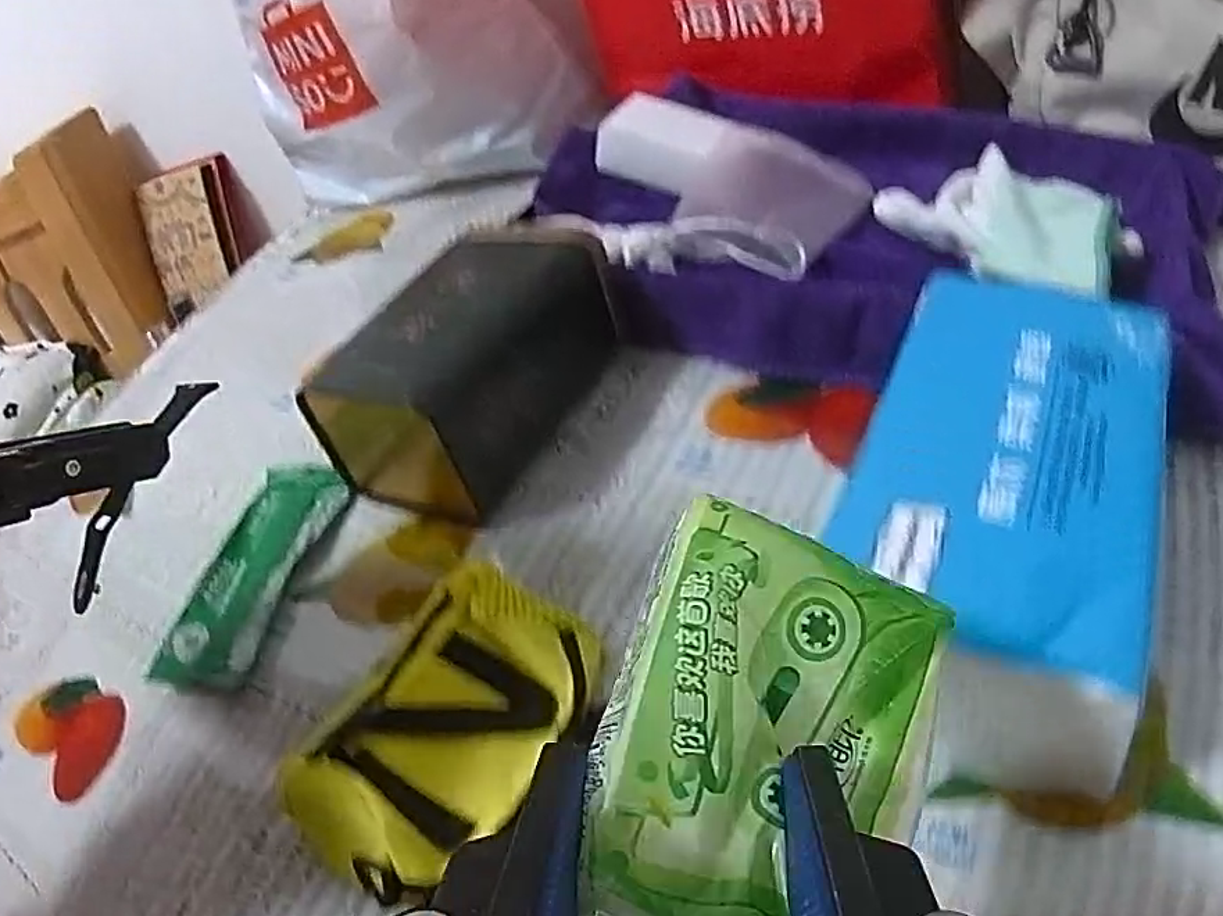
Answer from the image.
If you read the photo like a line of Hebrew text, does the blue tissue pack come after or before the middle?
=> before
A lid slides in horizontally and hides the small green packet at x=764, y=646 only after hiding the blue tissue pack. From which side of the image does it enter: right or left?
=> right
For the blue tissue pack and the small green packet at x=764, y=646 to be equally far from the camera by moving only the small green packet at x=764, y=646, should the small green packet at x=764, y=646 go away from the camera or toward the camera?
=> away from the camera
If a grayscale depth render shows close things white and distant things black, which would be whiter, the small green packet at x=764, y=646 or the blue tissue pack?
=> the small green packet
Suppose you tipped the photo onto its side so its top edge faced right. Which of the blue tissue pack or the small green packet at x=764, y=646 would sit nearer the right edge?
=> the blue tissue pack
